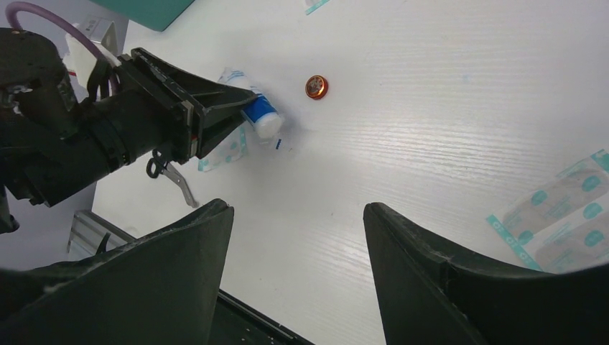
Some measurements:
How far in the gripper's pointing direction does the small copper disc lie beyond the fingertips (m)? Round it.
0.21 m
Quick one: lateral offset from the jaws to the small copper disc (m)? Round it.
Right: 0.02 m
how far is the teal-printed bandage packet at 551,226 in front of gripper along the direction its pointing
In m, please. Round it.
0.03 m
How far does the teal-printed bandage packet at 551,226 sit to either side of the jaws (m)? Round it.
Right: 0.19 m
